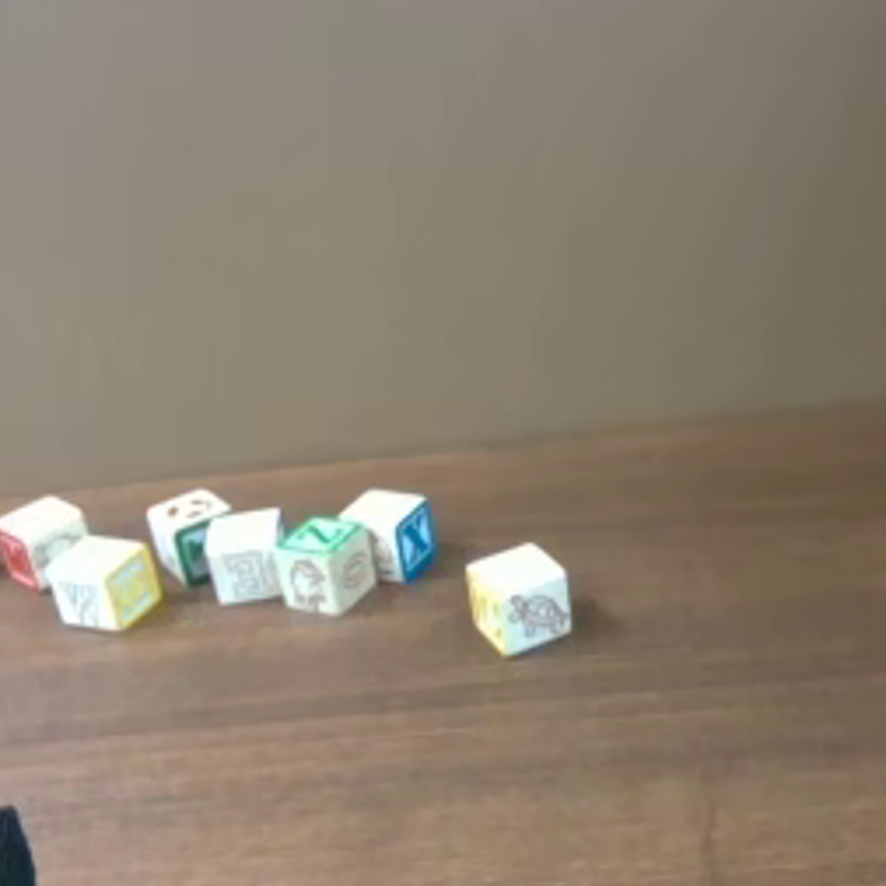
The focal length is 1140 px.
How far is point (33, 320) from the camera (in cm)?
59.0
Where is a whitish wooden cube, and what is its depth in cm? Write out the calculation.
Position in the image: (516, 579)
Edges: (504, 554), (537, 647)
Apparent size = sqrt((537 - 504)^2 + (647 - 554)^2) = 99 px
Actual size: about 3.9 cm
Distance from the camera = focal length * actual size / apparent size = 1140 * 3.9 / 99 = 44.9 cm
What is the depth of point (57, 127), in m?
0.55
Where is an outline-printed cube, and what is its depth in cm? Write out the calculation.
Position in the image: (243, 537)
Edges: (243, 513), (243, 600)
Apparent size = 600 - 513 = 87 px
Actual size: about 3.9 cm
Distance from the camera = focal length * actual size / apparent size = 1140 * 3.9 / 87 = 51.1 cm
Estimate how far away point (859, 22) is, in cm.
56.2
